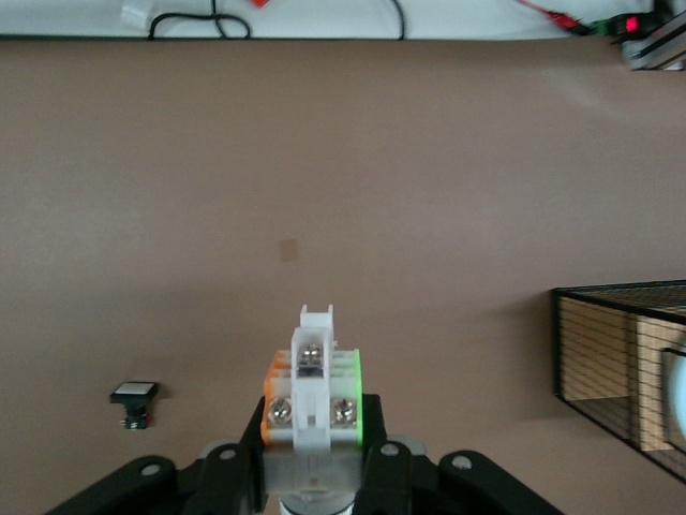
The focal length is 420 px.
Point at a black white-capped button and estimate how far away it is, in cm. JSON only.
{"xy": [135, 395], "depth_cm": 54.2}
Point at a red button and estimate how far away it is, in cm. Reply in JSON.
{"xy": [631, 24], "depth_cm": 55.4}
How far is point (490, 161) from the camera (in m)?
0.575
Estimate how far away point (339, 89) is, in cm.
56.1
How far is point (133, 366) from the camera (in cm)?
57.0
